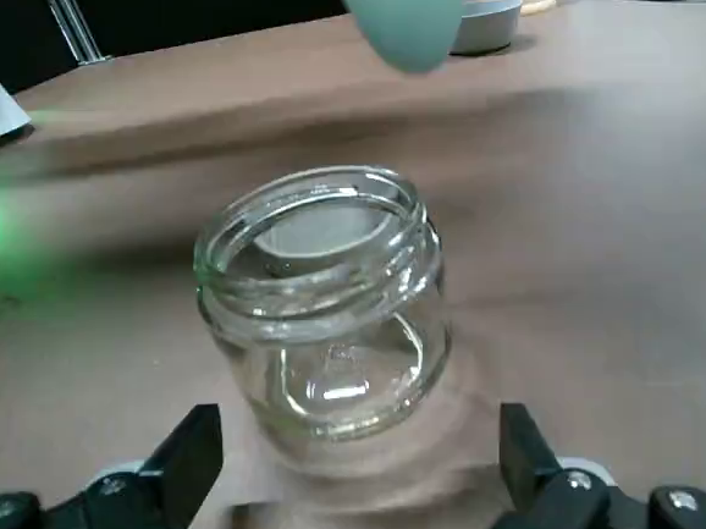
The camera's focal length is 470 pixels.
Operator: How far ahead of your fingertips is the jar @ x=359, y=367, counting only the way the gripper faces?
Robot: 1.1 centimetres.
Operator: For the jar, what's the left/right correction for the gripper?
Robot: 0.2 centimetres to the left.
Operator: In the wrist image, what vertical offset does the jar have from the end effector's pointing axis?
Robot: 1.0 centimetres up.
